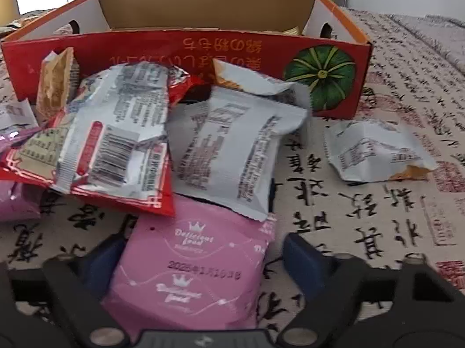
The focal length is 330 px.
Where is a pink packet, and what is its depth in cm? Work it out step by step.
Pixel: (190, 268)
Endpoints: (120, 258), (260, 287)
Size in the image = sqrt((260 - 120)^2 + (287 - 258)^2) = 143 px
Actual size ≈ 5.5 cm
Depth = focal length * actual size / size in the image = 330 * 5.5 / 143 = 12.7 cm
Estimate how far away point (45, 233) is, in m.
0.170
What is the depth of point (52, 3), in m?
2.458
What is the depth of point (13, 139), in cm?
17.8
